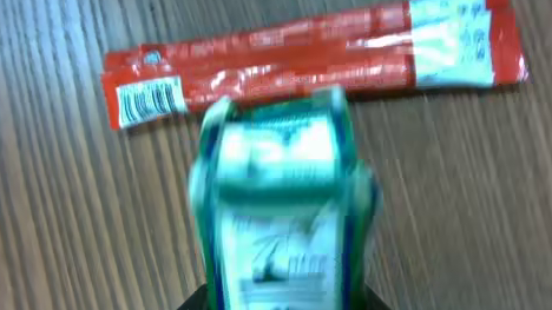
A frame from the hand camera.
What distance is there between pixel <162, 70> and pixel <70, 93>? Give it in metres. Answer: Approximately 0.056 m.
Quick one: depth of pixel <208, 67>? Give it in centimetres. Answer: Somewhere near 14.3 cm.
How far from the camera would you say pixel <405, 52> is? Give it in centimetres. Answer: The camera is 12.8 cm from pixel <405, 52>.
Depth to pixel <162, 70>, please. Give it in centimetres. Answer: It's 14.6 cm away.
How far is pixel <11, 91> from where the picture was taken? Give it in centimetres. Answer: Its depth is about 18.1 cm.
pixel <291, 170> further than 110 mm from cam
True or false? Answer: False
